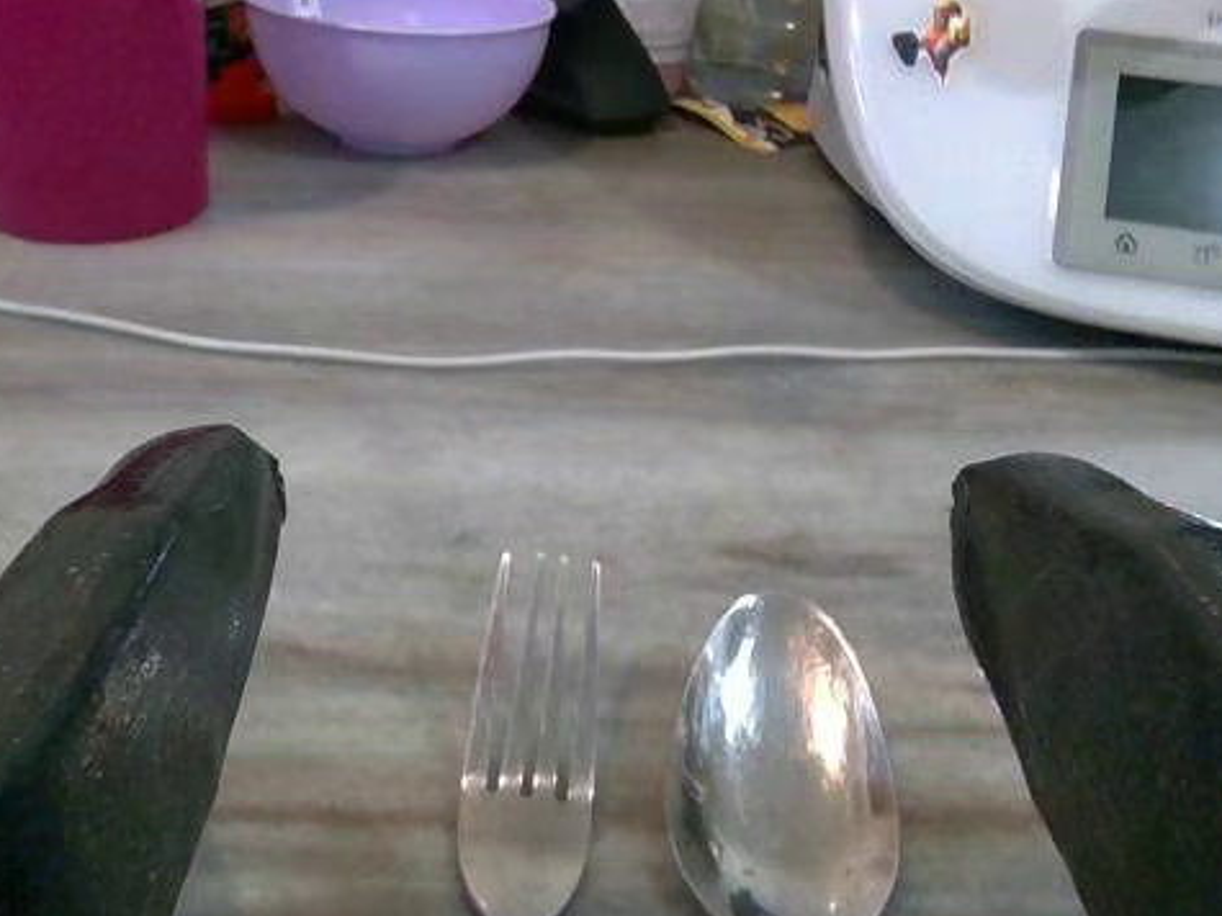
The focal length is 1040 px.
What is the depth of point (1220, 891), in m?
0.065
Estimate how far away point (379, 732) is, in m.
0.197
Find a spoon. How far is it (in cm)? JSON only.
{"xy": [788, 775], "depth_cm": 16.9}
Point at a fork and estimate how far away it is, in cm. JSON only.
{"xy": [526, 775], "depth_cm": 18.4}
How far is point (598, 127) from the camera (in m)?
0.515
